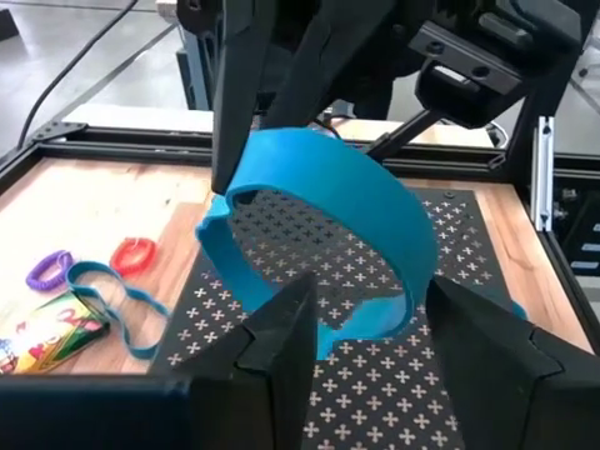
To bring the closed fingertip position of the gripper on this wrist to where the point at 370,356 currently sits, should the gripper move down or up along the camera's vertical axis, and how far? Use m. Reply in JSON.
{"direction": "down", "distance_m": 0.056}

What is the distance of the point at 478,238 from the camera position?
0.299 meters

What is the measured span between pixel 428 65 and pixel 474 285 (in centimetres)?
16.0

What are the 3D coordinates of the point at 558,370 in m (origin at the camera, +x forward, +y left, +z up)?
(0.055, -0.038, -0.021)

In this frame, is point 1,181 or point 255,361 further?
point 1,181

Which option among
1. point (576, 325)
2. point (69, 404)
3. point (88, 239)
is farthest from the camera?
point (88, 239)

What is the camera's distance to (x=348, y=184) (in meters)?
0.088

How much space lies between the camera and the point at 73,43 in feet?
12.849

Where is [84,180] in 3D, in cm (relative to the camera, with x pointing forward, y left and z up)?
(63.5, 32.2, 6.6)

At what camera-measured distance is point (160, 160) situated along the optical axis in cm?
65.7

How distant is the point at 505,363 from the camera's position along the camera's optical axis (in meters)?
0.063

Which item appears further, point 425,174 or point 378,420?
point 425,174

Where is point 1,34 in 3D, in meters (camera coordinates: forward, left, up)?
(3.836, 2.643, 1.699)

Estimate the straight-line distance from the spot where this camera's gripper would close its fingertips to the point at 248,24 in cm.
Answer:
8.7

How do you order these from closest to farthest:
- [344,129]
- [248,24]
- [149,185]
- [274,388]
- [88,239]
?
[274,388] < [248,24] < [88,239] < [149,185] < [344,129]

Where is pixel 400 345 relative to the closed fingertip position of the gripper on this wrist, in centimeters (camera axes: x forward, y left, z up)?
(12.7, -4.0, -5.1)

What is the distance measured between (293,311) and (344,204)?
25 millimetres

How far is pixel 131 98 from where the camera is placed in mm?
2851

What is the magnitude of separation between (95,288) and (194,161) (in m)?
0.259

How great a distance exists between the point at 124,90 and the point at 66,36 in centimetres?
172.2

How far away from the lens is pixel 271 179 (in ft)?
0.298

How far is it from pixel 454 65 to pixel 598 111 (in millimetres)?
3378

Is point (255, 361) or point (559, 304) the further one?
point (559, 304)

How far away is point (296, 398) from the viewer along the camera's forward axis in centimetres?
7.9

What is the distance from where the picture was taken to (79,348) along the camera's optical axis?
15.83 inches

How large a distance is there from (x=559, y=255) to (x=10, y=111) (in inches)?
129.59

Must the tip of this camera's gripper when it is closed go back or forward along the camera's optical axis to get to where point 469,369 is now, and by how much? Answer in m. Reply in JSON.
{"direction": "back", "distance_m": 0.031}
